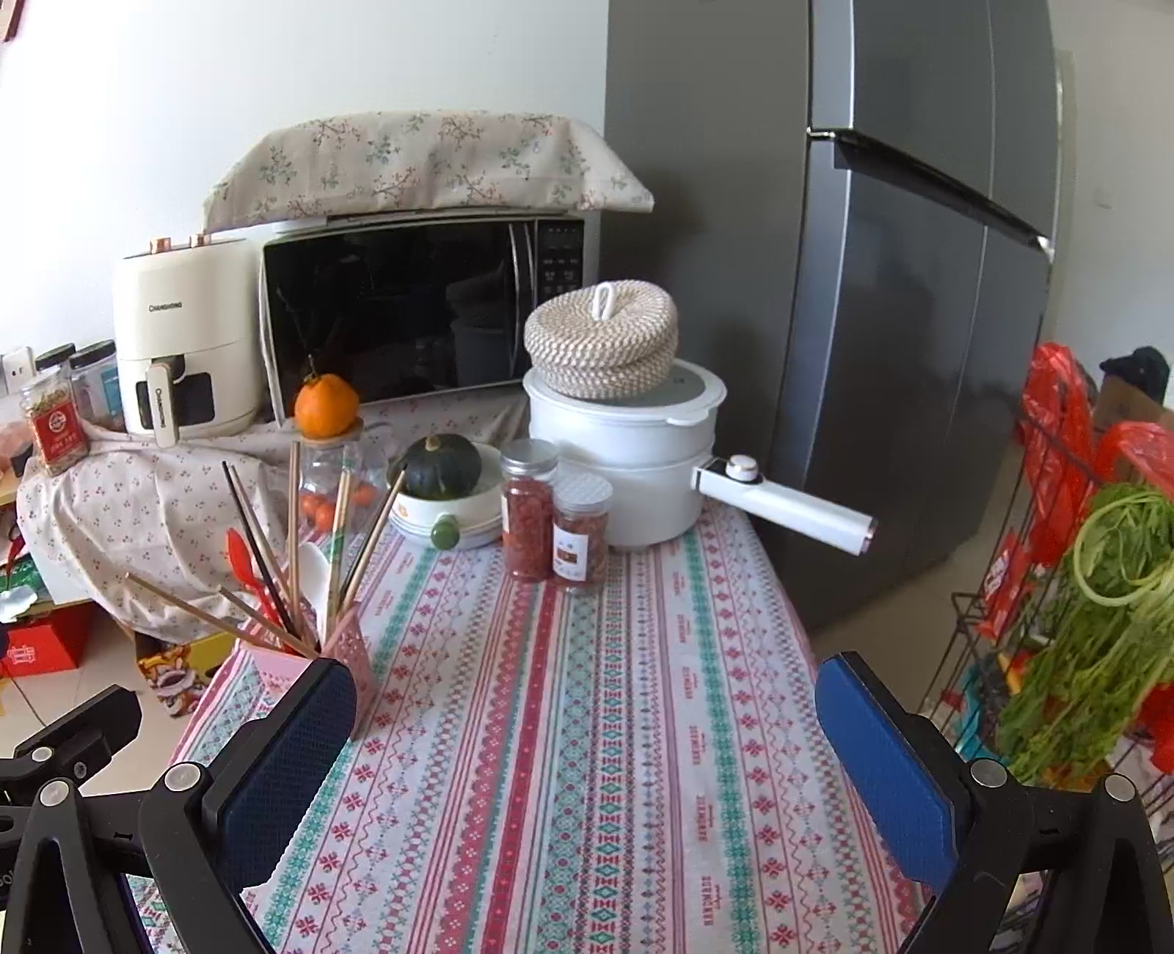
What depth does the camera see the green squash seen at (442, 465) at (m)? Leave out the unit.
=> 0.607
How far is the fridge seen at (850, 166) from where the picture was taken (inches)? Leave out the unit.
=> 19.5
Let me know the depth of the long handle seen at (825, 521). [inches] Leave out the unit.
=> 20.7
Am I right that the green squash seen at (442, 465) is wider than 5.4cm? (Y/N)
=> Y
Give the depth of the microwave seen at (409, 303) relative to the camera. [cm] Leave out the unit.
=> 66.5
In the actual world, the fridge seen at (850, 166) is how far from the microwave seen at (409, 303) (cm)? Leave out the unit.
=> 58.8
